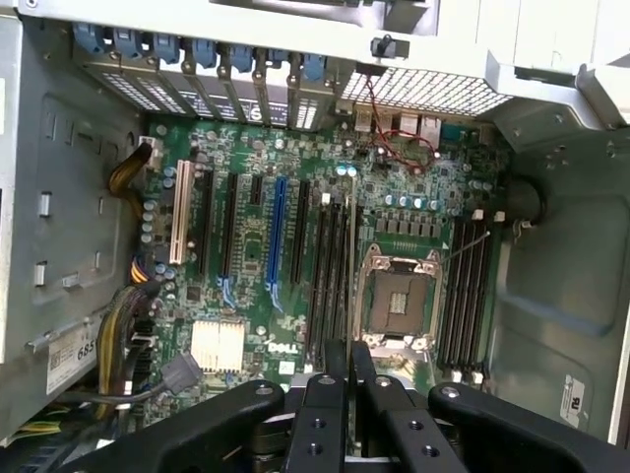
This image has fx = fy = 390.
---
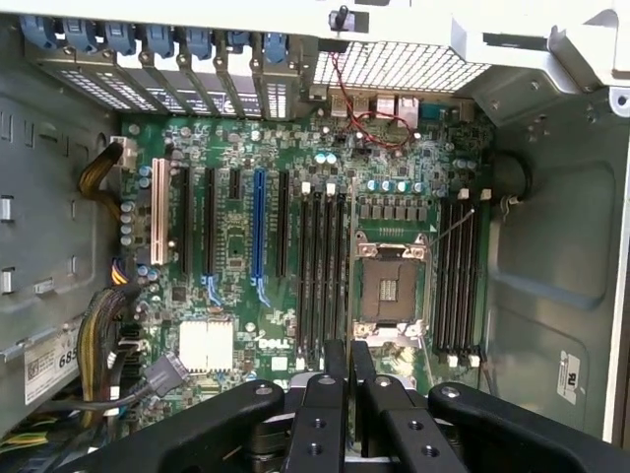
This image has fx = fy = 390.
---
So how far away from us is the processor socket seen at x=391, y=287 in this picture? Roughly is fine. 352 mm
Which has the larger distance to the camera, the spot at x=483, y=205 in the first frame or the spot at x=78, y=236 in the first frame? the spot at x=483, y=205 in the first frame
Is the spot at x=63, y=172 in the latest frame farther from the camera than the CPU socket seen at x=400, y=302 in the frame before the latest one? no
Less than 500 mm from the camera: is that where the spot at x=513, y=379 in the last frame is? yes
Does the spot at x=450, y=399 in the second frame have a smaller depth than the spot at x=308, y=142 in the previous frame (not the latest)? yes
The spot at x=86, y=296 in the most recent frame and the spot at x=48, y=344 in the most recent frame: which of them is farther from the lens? the spot at x=86, y=296 in the most recent frame
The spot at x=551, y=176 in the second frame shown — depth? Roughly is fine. 278 mm
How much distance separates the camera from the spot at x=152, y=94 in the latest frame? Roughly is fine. 272 mm
